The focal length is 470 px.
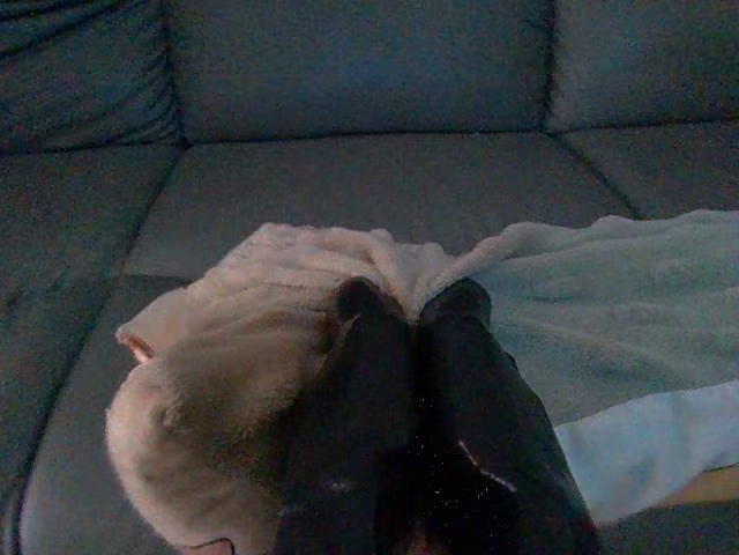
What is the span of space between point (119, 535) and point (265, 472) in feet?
0.96

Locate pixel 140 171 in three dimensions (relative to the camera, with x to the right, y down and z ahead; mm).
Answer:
(-295, -135, 591)

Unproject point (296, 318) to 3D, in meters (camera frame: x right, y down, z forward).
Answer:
(-0.017, 0.009, 0.103)

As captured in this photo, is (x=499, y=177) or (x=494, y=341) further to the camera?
(x=499, y=177)

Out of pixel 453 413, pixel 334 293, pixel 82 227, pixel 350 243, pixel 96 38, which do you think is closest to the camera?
pixel 453 413

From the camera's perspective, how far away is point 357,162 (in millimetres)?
601

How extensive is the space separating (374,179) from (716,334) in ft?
1.57

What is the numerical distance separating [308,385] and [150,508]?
28 mm

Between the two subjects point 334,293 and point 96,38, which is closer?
point 334,293

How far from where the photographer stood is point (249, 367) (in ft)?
0.26

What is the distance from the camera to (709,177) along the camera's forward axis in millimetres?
575

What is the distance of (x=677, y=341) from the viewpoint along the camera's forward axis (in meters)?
0.11

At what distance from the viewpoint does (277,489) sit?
0.07 m

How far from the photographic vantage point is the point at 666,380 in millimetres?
104

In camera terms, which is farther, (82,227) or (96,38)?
(96,38)

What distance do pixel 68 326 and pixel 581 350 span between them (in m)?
0.42

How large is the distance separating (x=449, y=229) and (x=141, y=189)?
0.37 metres

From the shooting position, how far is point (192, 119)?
0.66 metres

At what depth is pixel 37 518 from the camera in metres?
0.30

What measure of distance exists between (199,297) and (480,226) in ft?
1.35

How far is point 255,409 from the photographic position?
0.07m

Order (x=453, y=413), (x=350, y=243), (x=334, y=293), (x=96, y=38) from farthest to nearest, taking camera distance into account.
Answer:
(x=96, y=38)
(x=350, y=243)
(x=334, y=293)
(x=453, y=413)

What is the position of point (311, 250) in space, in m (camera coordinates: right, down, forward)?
(-0.017, -0.008, 0.127)
